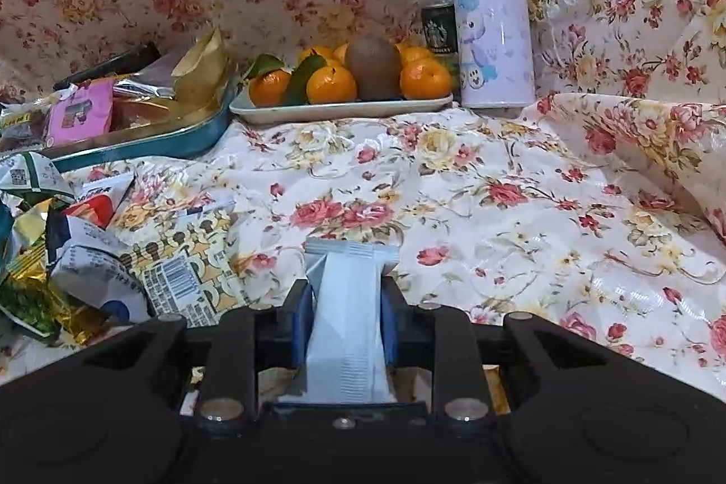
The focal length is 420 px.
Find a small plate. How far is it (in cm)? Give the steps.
Position in the image: (336, 109)
Edge pixels: (229, 106), (433, 112)
Apparent size = sqrt((433 - 229)**2 + (112 - 106)**2) = 204 px
Actual size ~ 16.8 cm
Depth = focal length * actual size / apparent size = 420 * 16.8 / 204 = 34.6 cm
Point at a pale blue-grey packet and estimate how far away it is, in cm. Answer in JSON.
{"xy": [348, 313], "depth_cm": 11.7}
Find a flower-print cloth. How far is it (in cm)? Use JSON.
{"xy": [476, 179], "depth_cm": 23.7}
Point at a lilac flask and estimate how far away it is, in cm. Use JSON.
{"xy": [490, 5], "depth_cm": 29.2}
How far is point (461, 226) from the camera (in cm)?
20.2
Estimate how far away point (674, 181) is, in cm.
19.1
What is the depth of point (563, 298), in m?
0.151
